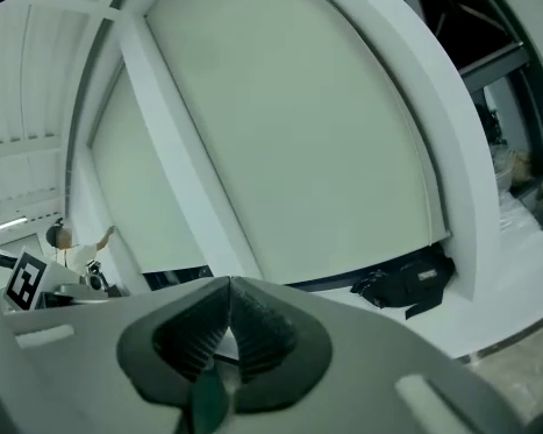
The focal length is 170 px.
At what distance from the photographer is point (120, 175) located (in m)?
1.137

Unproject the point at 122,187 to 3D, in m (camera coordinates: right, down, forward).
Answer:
(-1.284, -0.226, 1.173)

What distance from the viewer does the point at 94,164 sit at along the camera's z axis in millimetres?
1355

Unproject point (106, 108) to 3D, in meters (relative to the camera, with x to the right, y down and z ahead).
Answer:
(-1.496, -0.984, 0.982)

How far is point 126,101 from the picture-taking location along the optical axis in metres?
0.849

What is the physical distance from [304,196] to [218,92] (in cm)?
54.3

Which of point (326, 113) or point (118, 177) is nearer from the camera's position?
point (326, 113)

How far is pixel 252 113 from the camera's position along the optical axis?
0.575 metres

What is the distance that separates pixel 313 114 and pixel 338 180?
8.92 inches

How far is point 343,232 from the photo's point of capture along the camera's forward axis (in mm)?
603

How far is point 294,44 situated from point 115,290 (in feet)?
8.404

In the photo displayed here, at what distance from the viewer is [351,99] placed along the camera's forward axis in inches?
17.92

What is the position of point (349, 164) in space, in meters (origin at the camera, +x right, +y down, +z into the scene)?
(0.247, -0.156, 0.526)

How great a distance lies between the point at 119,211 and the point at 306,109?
6.039ft

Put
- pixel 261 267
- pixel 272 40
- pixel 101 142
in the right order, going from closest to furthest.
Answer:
pixel 272 40 < pixel 261 267 < pixel 101 142

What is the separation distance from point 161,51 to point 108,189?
1.485 m

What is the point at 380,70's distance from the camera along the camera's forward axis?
1.288ft

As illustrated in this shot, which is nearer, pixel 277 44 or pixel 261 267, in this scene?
pixel 277 44

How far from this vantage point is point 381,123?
0.452 meters

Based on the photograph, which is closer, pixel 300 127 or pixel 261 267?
pixel 300 127

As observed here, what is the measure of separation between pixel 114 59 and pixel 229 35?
114.0 centimetres

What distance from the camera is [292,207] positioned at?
64.3cm

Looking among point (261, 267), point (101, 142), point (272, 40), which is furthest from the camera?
point (101, 142)
